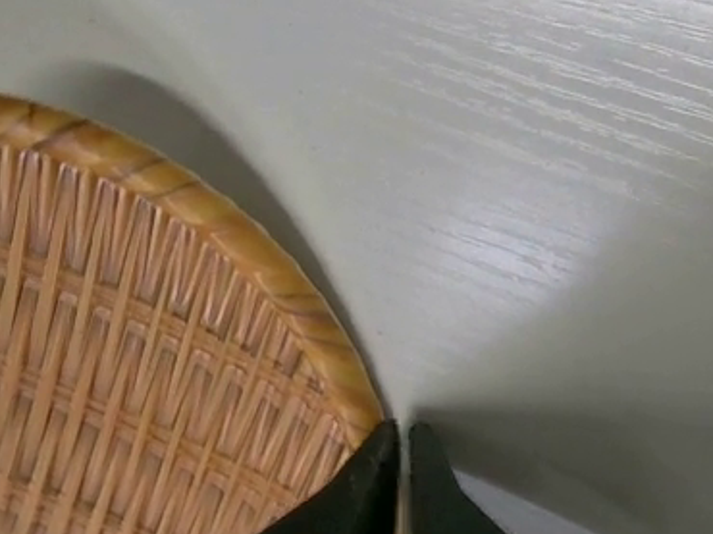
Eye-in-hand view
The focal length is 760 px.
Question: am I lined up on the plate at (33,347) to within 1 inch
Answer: no

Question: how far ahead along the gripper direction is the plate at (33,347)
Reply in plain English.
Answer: Measured along the approach axis, the fingertips are short of the plate at (33,347) by 0.8 inches.

